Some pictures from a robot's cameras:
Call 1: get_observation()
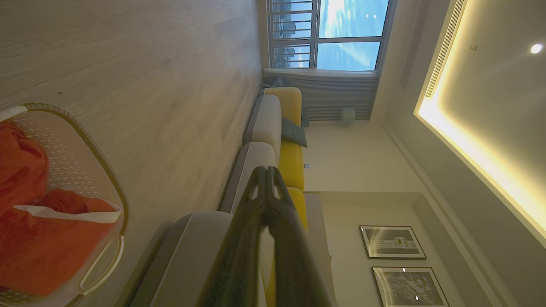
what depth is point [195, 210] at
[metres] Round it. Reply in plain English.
1.1 m or so.
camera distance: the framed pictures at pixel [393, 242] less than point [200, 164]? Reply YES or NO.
NO.
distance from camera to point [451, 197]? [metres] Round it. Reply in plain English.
Point [451, 197] sits about 2.5 m away.
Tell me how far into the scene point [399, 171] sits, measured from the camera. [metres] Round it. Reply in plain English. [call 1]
Depth: 3.0 m.
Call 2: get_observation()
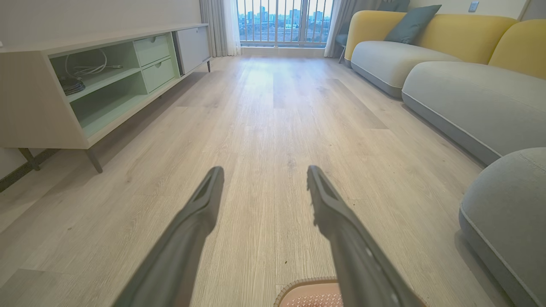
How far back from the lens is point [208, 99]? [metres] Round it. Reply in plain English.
It's roughly 1.7 m from the lens.
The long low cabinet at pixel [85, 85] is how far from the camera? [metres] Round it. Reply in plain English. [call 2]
Its depth is about 0.9 m.
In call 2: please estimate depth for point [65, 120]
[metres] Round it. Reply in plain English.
It's roughly 0.7 m from the lens.
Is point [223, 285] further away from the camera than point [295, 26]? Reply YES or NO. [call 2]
NO.
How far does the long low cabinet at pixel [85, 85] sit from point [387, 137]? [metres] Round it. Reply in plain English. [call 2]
Somewhere around 1.5 m.
